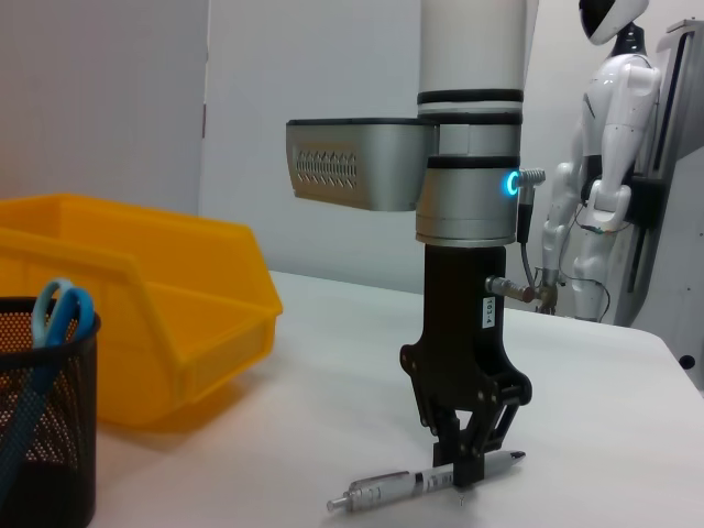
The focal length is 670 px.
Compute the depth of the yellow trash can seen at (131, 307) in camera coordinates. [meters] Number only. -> 0.408
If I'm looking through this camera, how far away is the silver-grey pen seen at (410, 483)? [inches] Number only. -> 15.7
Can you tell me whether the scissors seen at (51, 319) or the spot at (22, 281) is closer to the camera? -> scissors seen at (51, 319)
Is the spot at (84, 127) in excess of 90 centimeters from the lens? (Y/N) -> N
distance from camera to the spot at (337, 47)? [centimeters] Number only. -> 83.3
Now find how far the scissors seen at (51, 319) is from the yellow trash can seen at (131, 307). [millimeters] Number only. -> 77
